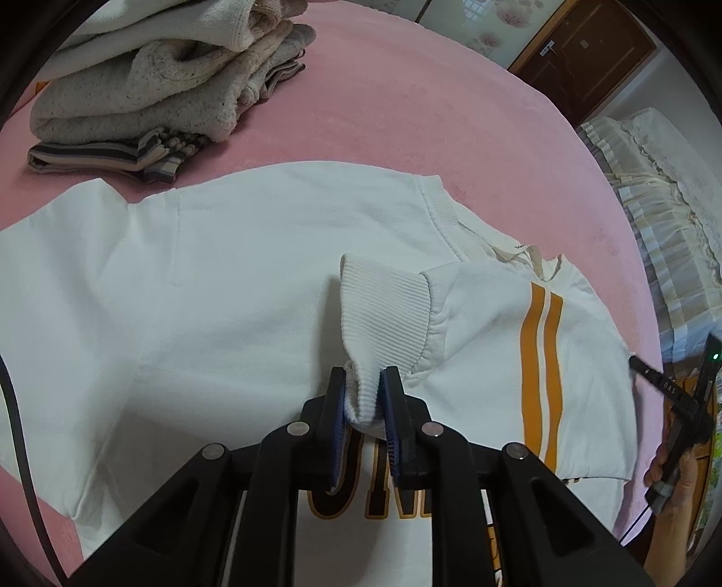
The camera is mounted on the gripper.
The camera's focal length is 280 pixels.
In this image, the depth of the pink bed at pixel column 406, row 127 is roughly 22 centimetres.
Point column 582, row 202 sits deeper in the scene than the small white sweatshirt at pixel column 226, row 280, by 21 centimetres.
Seen from the camera, point column 248, row 218 lies at a depth of 13 centimetres.
Along the camera's viewing axis, point column 489, row 233 is 18 centimetres out.
Depth-wise, of point column 205, row 429 and point column 217, row 113, the nearer is point column 205, row 429.
The photo places point column 418, row 225 at a depth of 15 centimetres.
